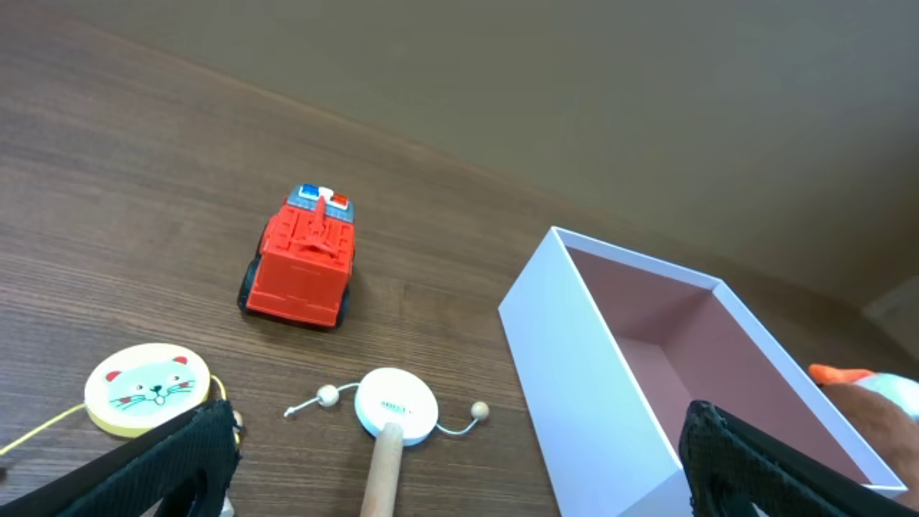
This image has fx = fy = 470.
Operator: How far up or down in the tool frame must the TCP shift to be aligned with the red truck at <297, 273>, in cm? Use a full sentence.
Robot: For the arm to point straight at the red truck at <297, 273>, its up/down shift in gripper coordinates is 4.4 cm down.
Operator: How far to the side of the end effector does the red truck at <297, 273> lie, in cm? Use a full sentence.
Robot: Taken left-right from the claw, the red truck at <297, 273> is located 8.6 cm left.
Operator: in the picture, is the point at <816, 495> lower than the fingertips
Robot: Yes.
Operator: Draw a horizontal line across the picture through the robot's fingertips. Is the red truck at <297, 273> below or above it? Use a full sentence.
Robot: In the picture, the red truck at <297, 273> is above the robot's fingertips.
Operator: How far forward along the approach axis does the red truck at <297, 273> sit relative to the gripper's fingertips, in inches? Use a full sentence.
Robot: The forward distance from the fingertips along the gripper's pointing direction to the red truck at <297, 273> is 5.9 in.
